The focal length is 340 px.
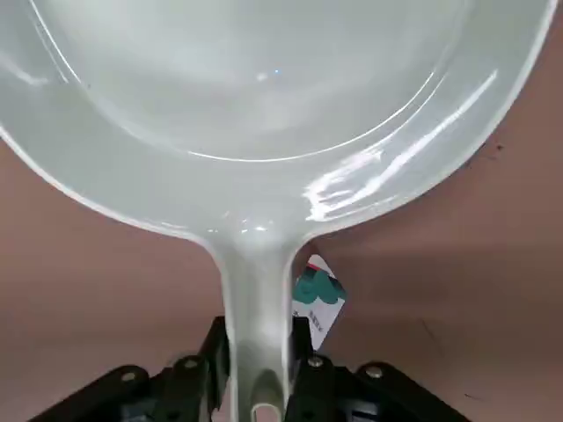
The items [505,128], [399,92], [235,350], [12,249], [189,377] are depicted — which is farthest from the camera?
[12,249]

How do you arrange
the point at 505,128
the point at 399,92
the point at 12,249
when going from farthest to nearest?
the point at 12,249 → the point at 505,128 → the point at 399,92

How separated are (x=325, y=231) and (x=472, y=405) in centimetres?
22.2

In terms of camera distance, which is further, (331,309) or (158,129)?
(331,309)

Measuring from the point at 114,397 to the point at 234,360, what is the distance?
0.047 metres

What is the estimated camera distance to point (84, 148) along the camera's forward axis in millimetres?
147

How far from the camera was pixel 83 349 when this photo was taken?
0.795 feet

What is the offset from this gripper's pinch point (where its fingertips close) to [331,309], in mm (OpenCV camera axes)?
(38, 5, 51)

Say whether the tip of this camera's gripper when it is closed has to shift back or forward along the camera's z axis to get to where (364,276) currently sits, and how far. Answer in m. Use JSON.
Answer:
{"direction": "forward", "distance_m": 0.061}

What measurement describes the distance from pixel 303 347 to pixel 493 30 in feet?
0.472

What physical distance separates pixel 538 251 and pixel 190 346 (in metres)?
0.237

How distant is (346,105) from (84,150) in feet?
0.393

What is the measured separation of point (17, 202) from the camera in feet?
0.653

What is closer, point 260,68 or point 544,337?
point 260,68

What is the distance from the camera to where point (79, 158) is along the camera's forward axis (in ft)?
0.467

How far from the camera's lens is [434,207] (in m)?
0.198

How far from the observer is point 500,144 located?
184 mm

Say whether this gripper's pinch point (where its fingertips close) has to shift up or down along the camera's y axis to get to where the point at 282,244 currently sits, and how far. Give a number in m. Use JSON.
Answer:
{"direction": "up", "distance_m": 0.041}

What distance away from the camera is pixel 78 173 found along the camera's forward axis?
0.453 feet

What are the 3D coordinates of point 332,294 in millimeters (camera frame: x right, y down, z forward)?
(30, 50, 208)

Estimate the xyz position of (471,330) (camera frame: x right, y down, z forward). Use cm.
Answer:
(13.0, 8.1, 23.2)

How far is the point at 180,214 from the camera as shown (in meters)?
0.148

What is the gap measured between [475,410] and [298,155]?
0.818 feet

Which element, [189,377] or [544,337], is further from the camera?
[544,337]

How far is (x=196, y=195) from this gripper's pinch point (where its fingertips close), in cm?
7.0

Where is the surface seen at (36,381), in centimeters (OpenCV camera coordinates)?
(-18.5, 12.7, 25.4)

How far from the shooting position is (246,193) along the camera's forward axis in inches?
6.26
